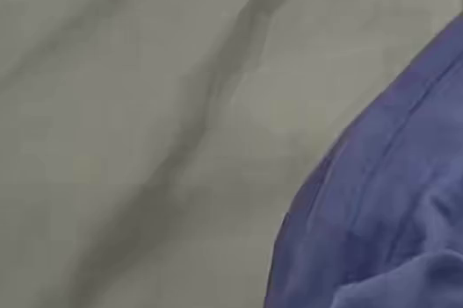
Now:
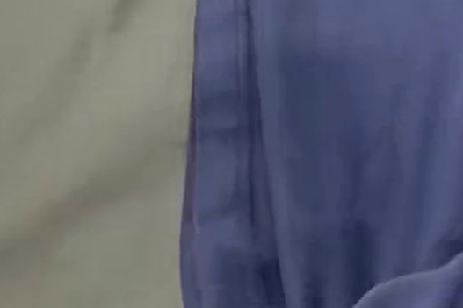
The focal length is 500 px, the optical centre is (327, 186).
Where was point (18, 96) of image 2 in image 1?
out of view
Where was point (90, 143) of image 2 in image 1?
out of view
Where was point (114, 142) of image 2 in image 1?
out of view
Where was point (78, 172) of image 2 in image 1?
out of view
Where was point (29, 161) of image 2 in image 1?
out of view
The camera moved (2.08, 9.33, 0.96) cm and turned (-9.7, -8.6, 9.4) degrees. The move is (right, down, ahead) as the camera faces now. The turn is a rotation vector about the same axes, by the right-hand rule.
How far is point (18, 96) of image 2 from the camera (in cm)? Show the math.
Same point in image 1: out of view, so can't triangulate
Estimated depth ~ 16.2 cm
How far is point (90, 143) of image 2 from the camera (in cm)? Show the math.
Same point in image 1: out of view, so can't triangulate
Estimated depth ~ 15.5 cm
